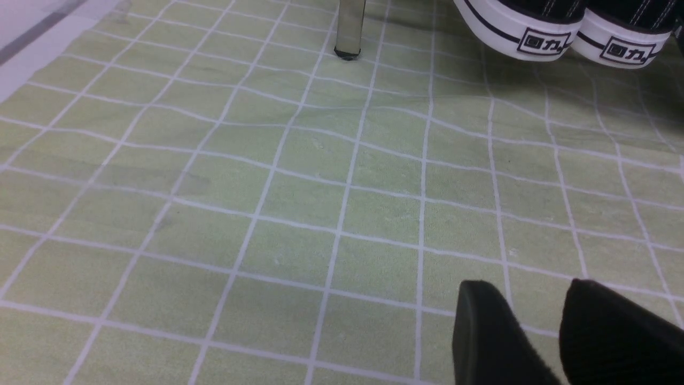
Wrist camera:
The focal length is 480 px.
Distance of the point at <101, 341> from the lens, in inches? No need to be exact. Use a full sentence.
The distance between the lens and the point at <101, 341> is 8 in.
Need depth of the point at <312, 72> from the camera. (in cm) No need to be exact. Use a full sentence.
Along the camera's viewing axis, the point at <312, 72> is 39 cm out.
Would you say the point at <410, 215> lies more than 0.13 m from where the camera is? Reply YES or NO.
YES
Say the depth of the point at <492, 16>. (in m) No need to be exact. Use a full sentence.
The point at <492, 16> appears at a camera distance of 0.33 m.
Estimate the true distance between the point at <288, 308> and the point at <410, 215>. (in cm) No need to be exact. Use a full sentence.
A straight line from the point at <288, 308> to the point at <410, 215> would be 10 cm long.
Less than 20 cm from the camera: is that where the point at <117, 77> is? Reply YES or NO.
NO
